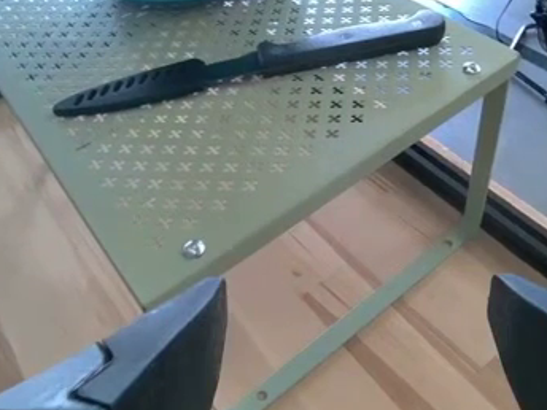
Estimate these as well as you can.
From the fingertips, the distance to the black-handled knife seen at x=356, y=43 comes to 20 cm.
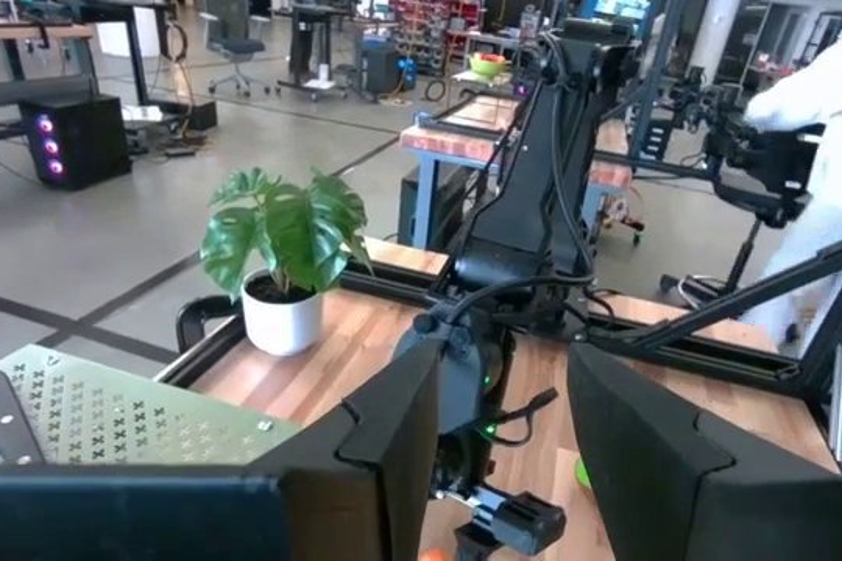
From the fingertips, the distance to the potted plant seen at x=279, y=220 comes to 44 cm.
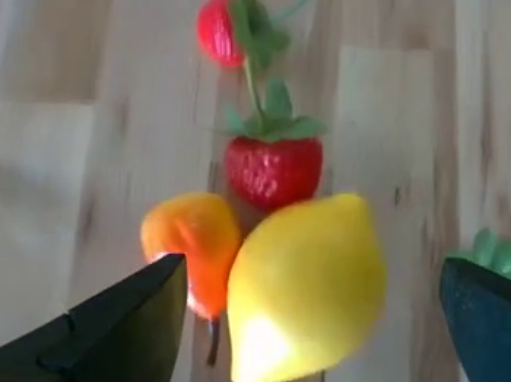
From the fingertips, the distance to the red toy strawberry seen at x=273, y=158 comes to 5 cm.
